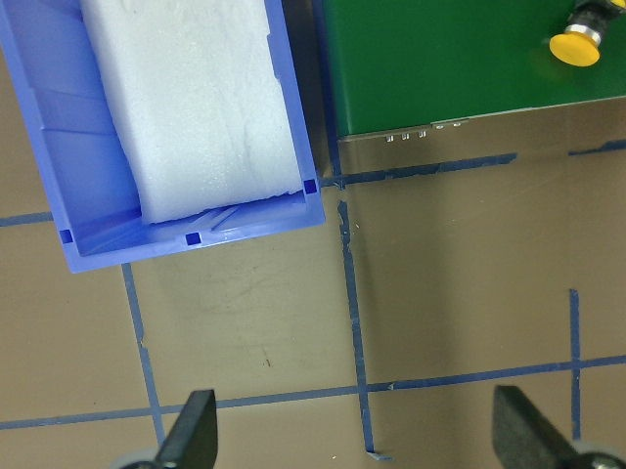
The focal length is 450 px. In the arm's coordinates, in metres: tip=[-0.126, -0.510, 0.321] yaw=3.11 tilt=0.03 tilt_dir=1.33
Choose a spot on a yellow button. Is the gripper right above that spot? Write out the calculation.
Yellow button: at (572, 48)
Spot straight below the gripper: (331, 245)
Gap right in the image ≈ 0.192 m
Gap up in the image ≈ 0.172 m
Image right, in the arm's axes = (cos(yaw), sin(yaw)) = (cos(3.11), sin(3.11)) = (-1.000, 0.032)
Image up, in the arm's axes = (-sin(yaw), cos(yaw)) = (-0.032, -1.000)
Move = gap right × image right + gap up × image up = 0.192 × (-1.000, 0.032) + 0.172 × (-0.032, -1.000) = (-0.198, -0.166) m
New position = tip + move = (-0.126, -0.510) + (-0.198, -0.166) = (-0.324, -0.676) m
Distance to move = √((-0.198)² + (-0.166)²) = 0.258 m
Lined up (within 0.02 m)? 0.258 ≥ 0.02, so no
